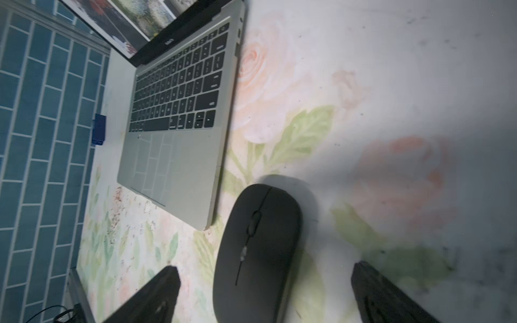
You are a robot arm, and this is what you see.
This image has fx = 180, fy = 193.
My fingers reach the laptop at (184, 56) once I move 4 in to the left, 4 in up and 8 in forward.
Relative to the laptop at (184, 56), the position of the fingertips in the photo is lower.
